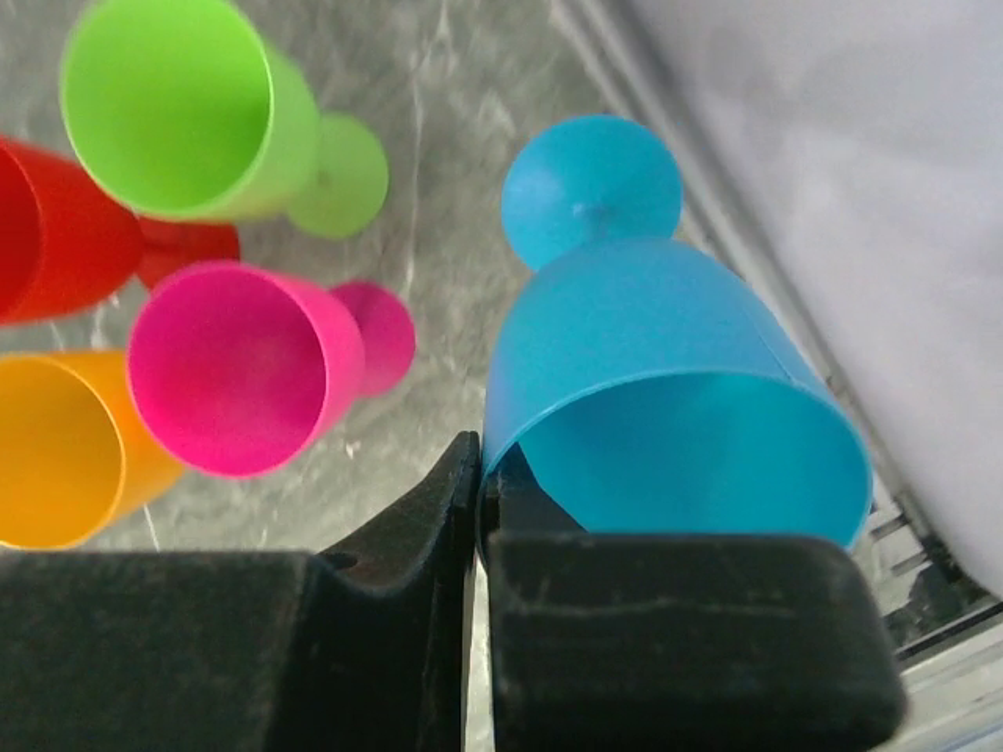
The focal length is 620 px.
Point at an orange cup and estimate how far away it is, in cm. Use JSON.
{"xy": [82, 462], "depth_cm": 30.2}
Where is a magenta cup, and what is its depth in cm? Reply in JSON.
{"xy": [253, 359], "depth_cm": 30.5}
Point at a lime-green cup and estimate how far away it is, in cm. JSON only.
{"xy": [193, 121], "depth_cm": 28.1}
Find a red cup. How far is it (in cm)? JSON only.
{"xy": [71, 243], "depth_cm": 25.0}
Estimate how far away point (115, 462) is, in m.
0.32
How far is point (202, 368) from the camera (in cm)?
27.2
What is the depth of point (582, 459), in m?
0.18
